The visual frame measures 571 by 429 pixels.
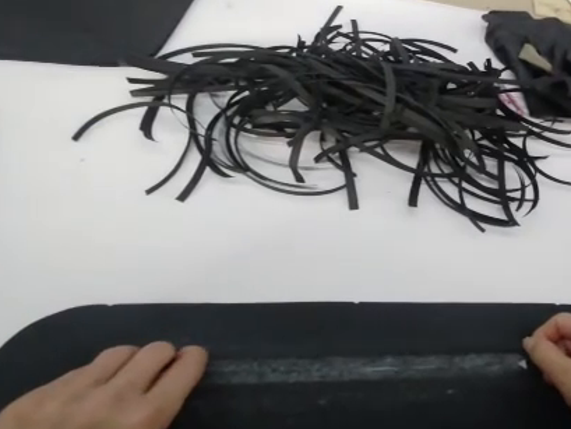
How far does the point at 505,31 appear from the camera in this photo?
0.57 meters

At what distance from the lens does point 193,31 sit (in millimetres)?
589

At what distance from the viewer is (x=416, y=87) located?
0.41 meters

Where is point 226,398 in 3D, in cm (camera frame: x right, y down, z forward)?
(-2.8, 14.9, 34.1)

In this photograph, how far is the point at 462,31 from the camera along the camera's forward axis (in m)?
0.60

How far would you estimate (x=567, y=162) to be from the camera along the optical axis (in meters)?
0.44

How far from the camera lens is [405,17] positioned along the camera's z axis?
0.62m

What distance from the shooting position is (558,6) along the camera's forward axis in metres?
0.67

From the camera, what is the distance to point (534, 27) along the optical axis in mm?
571

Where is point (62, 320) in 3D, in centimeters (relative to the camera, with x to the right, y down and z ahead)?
(-13.8, 8.7, 38.7)

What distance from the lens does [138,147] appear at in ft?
1.54

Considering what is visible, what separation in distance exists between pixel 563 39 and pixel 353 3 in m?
0.36

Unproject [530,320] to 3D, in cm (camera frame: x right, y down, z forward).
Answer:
(19.7, 12.0, 34.2)
